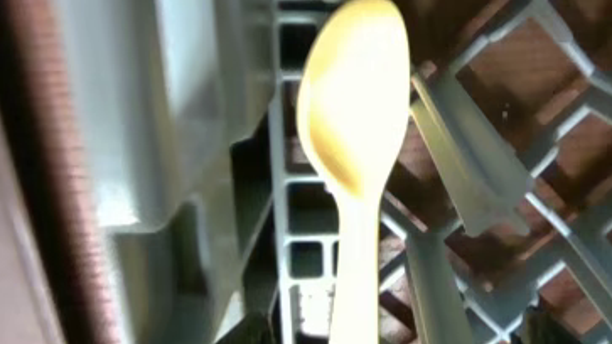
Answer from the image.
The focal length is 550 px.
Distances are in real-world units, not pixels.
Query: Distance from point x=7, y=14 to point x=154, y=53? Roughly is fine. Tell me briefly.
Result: The Euclidean distance from point x=154, y=53 to point x=7, y=14 measures 12 centimetres.
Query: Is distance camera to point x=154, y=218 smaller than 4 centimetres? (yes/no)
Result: No.
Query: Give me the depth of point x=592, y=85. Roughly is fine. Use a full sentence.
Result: The estimated depth of point x=592, y=85 from the camera is 15 centimetres.
